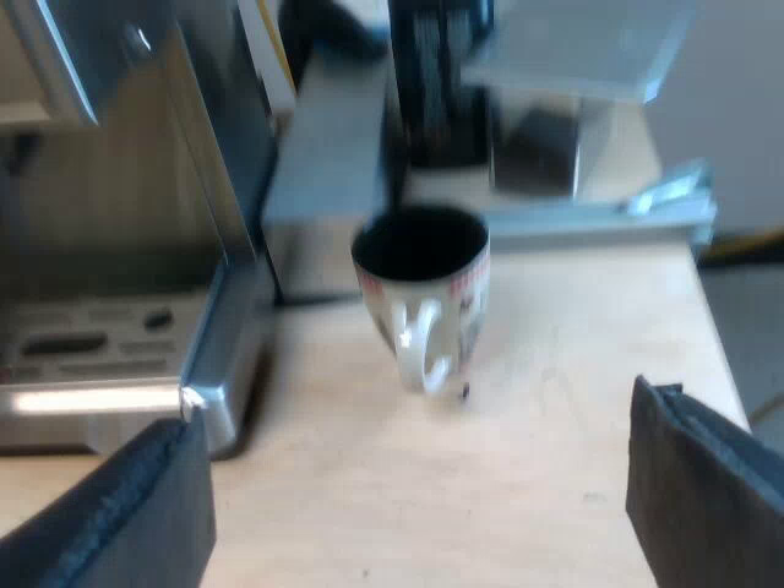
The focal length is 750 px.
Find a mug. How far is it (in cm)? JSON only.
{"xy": [425, 294], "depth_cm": 41.8}
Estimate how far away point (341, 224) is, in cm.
51.5
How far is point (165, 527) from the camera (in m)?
0.088
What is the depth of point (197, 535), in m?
0.101
